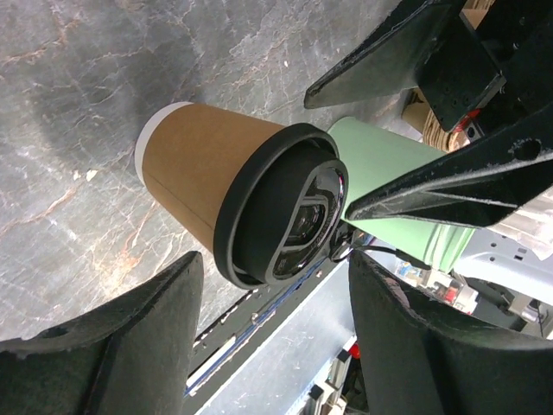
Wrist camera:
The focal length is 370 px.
Out of point (305,204) and point (318,385), closest to the camera is point (305,204).
Point (194,360) is at a depth of 371 millimeters.
Between point (72,260) and point (95,105), the one that comes first in depth is point (95,105).
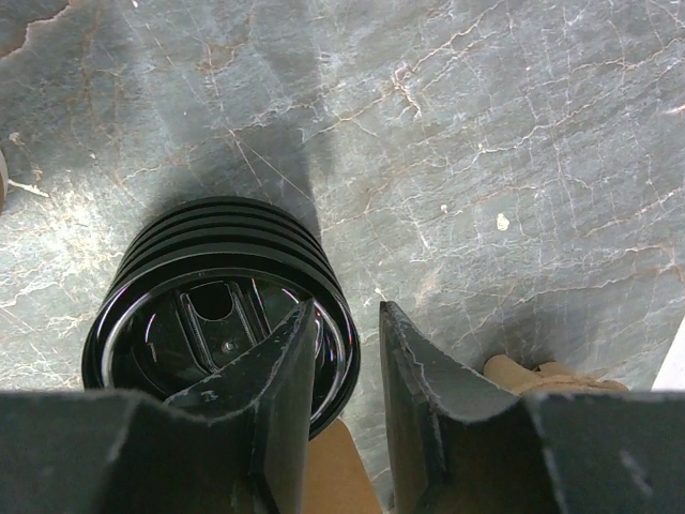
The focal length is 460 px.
Out of point (23,82) and point (585,91), closest to the camera is point (23,82).
Point (475,386) is at a depth of 81 millimeters.
Between point (657,245) and point (167,268), the one that comes first in depth is point (167,268).
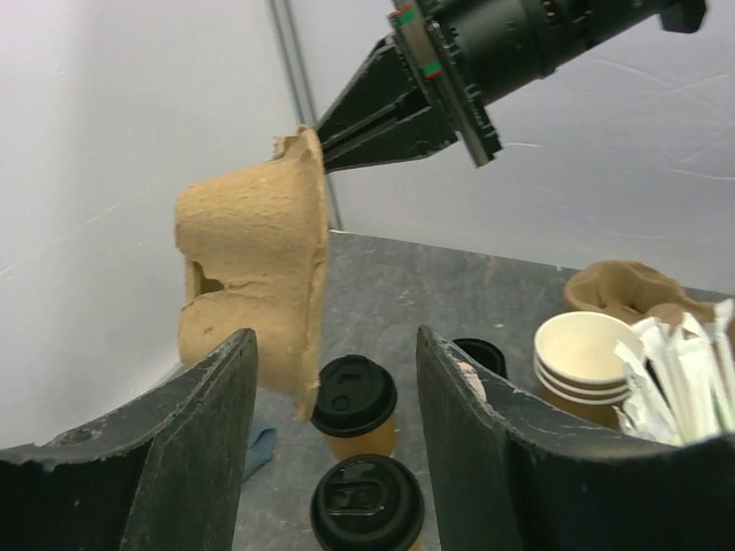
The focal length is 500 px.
Out of point (697,168) and point (227,54), closest to the camera is point (697,168).
Point (671,62) is at a depth of 559 millimeters.
Between point (681,457) and point (402,62), the one that comes first in depth is point (681,457).
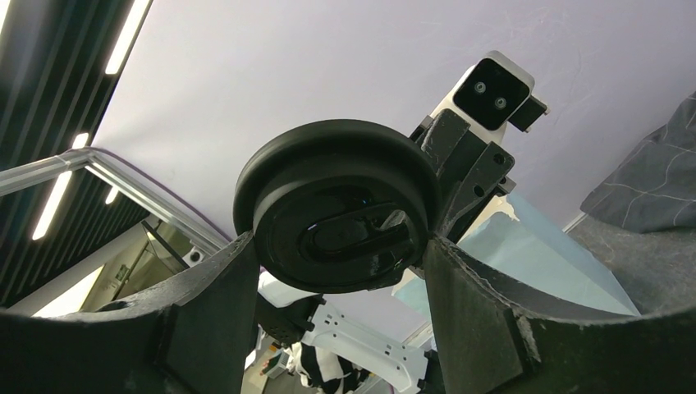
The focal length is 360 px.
Out of point (217,93) and point (51,226), closest to the camera is point (217,93).
Point (341,117) is at a depth of 747 millimeters.
Between point (449,308) and point (519,77), the one that comes first in depth is point (449,308).
